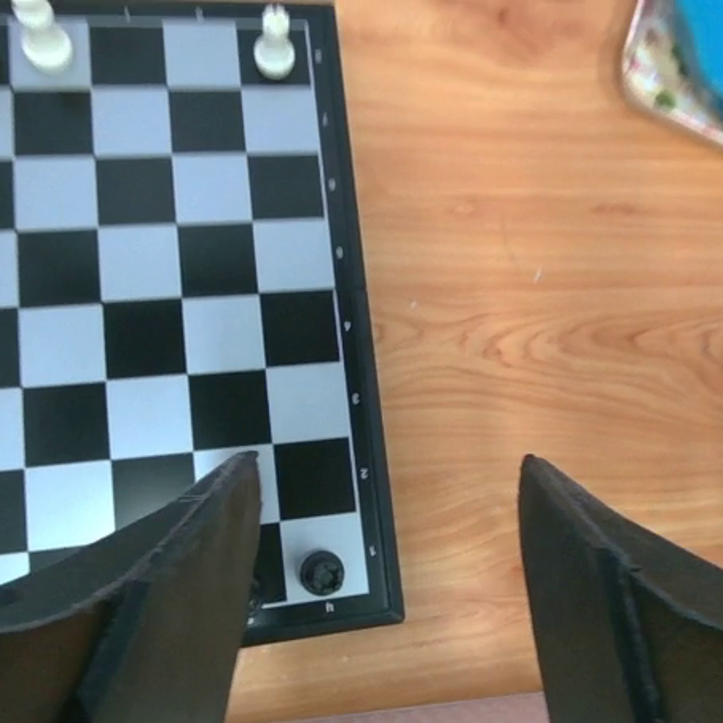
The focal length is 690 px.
Input: Turning the camera which way, right or left, would fail to move the board at (37, 293) toward the centre of the frame?
Output: right
Input: Swinging the camera left or right: which one points it more at the board at (37, 293)?
Output: left
